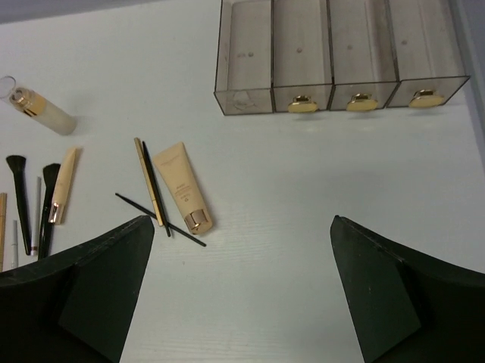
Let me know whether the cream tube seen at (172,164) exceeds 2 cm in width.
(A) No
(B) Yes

B

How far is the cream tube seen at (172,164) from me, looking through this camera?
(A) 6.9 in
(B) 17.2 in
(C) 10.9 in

B

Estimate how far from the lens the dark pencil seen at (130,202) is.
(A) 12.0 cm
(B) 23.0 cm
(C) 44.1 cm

C

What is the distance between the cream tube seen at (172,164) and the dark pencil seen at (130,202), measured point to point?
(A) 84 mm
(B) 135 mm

A

